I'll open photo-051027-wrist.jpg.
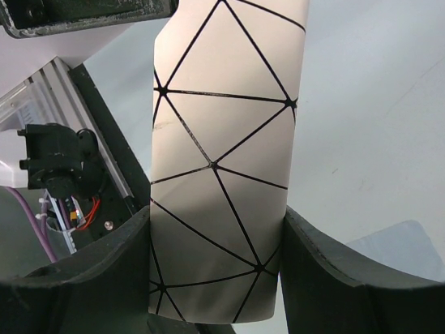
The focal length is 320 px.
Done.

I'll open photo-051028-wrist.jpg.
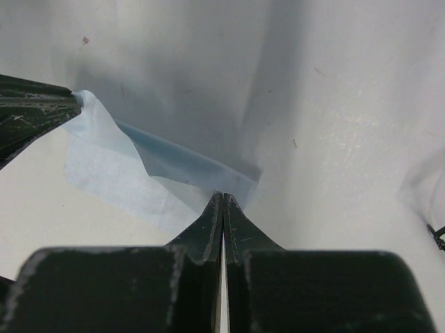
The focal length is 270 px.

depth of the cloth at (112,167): 199 mm
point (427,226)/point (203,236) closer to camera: point (203,236)
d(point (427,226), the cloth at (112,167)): 208 mm
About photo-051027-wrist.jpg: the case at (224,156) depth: 119 mm
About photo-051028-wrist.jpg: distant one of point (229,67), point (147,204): point (147,204)
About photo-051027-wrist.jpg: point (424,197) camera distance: 404 mm
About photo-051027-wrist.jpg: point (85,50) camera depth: 683 mm
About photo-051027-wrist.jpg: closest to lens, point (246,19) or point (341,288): point (341,288)
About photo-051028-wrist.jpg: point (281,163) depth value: 166 mm
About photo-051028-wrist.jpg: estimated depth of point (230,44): 150 mm
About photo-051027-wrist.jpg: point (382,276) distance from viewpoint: 65 mm
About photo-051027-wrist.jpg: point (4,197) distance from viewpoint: 579 mm
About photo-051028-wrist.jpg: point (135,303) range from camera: 30 mm
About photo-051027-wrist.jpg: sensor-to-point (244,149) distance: 119 mm
